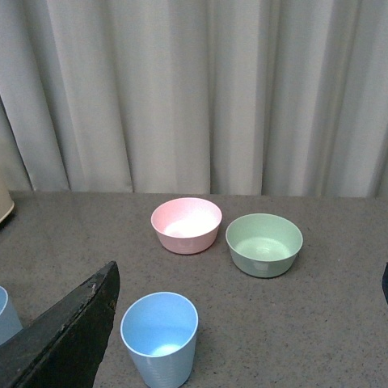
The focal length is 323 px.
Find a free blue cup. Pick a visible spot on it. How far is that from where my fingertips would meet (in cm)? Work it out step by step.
Where the fingertips would meet: at (243, 269), depth: about 10.0 cm
Free blue cup: at (159, 335), depth: about 37.6 cm
Forward = object depth - fingertip depth = 37.6 - 10.0 = 27.6 cm
Right of the fingertips: about -7.6 cm
Down from the fingertips: about 13.9 cm
Straight-line distance = sqrt(forward^2 + right^2 + down^2) = sqrt(27.6^2 + (-7.6)^2 + 13.9^2) = 31.8 cm
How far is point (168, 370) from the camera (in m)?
0.31
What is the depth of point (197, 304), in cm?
44.3
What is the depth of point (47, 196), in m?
0.70
